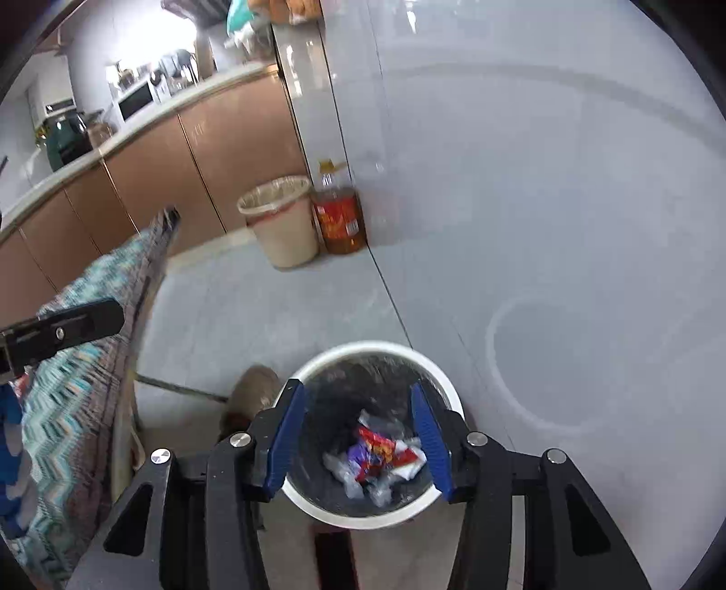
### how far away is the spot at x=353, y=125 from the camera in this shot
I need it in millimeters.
I'd say 585 millimeters.

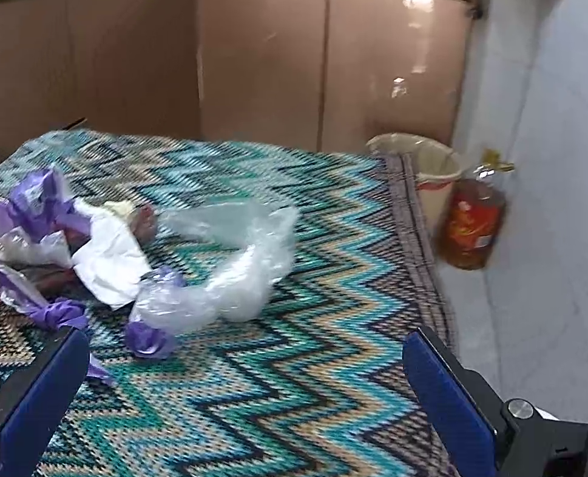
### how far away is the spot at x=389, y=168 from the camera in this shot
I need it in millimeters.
I'd say 439 millimeters.

